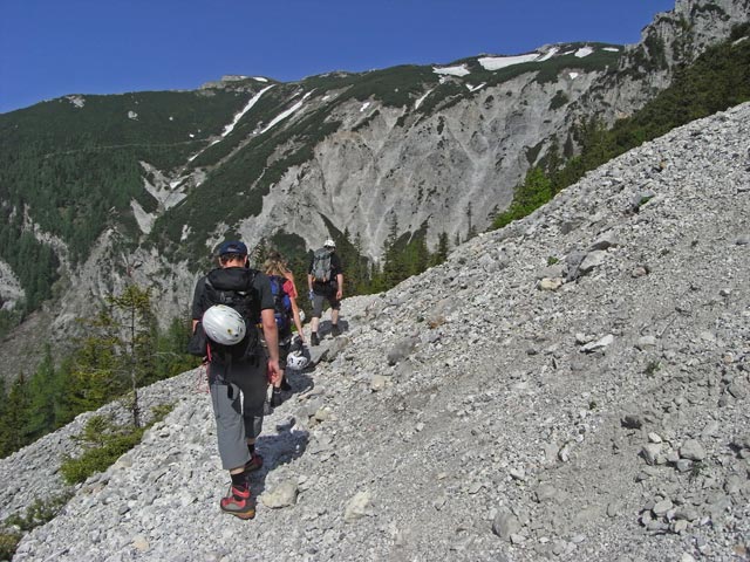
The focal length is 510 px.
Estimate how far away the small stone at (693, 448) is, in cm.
498.8
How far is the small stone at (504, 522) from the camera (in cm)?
517.2
